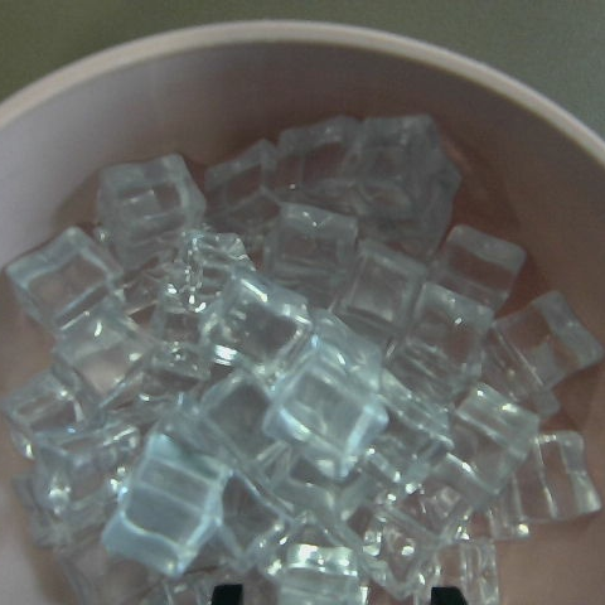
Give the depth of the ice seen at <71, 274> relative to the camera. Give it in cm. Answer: 16.5 cm
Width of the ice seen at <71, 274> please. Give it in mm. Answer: 27 mm
